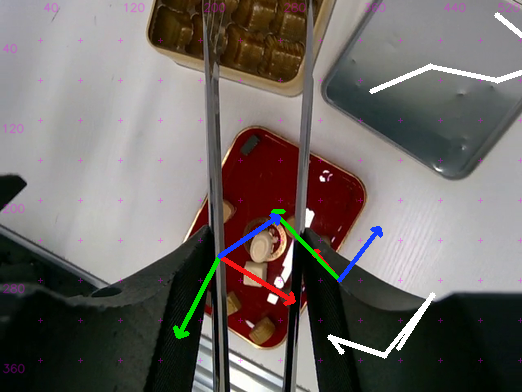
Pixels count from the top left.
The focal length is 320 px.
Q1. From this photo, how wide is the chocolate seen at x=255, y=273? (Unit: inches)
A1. Approx. 1.1 inches

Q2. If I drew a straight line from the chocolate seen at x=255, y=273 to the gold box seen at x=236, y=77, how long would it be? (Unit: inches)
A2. Approx. 9.0 inches

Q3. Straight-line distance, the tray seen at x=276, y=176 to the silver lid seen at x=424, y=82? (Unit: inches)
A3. Approx. 7.5 inches

